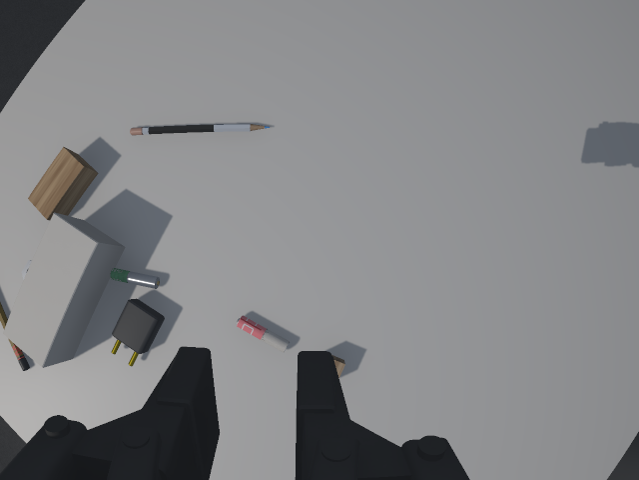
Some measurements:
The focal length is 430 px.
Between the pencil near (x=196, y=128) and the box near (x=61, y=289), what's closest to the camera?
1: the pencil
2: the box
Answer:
2
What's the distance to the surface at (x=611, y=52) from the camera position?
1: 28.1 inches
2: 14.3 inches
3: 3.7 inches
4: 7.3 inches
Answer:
2
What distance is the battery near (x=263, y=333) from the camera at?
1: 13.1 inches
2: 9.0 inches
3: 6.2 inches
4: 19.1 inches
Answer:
1
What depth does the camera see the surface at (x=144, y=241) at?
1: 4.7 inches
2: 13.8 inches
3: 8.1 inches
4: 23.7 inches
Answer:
2
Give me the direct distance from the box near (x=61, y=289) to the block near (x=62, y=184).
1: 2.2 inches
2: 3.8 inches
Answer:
2
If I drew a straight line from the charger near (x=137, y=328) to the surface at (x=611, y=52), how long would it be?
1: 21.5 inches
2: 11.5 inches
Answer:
1
